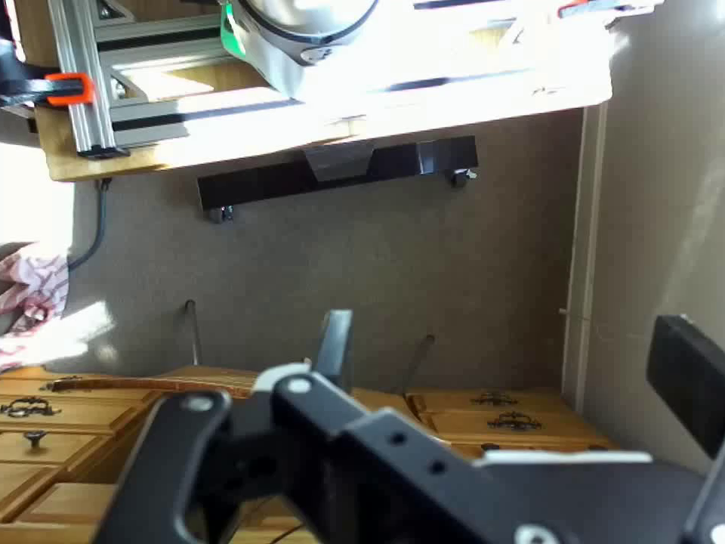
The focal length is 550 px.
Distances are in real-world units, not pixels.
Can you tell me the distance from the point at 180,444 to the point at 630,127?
1211 millimetres

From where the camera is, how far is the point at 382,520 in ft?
0.340

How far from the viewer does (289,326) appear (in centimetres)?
135.9

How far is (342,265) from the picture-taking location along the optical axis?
4.436ft

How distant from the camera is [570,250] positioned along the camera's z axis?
1370mm

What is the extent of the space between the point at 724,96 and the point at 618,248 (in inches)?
15.33

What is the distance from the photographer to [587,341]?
128.0cm

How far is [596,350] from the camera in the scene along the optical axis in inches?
48.73

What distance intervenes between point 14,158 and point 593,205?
1.335 m

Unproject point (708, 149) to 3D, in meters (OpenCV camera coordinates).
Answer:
(0.556, -0.198, 0.862)

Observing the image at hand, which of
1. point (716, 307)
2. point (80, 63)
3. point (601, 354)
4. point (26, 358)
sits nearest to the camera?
point (80, 63)

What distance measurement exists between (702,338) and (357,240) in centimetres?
122.2

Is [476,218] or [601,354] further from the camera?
[476,218]

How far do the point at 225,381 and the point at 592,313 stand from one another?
2.757 ft

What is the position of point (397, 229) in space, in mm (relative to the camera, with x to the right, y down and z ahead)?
(87, -104, 1350)

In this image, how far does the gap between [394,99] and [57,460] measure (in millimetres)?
676

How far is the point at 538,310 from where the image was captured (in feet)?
4.523

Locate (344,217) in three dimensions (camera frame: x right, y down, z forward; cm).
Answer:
(-4.2, -13.2, 134.2)

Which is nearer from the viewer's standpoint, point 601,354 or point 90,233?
point 601,354

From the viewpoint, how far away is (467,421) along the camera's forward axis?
1.095 meters

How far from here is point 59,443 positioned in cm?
86.6

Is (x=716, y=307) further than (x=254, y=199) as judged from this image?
No

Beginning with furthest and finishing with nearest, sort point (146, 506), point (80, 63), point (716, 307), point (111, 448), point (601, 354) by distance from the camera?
1. point (601, 354)
2. point (111, 448)
3. point (716, 307)
4. point (80, 63)
5. point (146, 506)
